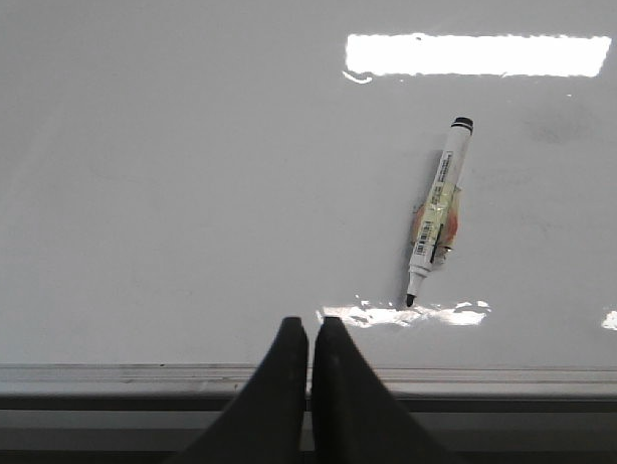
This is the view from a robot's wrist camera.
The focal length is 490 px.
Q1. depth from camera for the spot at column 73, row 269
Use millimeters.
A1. 336mm.

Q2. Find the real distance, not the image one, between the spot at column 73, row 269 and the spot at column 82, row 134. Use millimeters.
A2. roughly 99mm

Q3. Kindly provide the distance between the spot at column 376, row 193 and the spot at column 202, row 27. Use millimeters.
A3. Roughly 191mm.

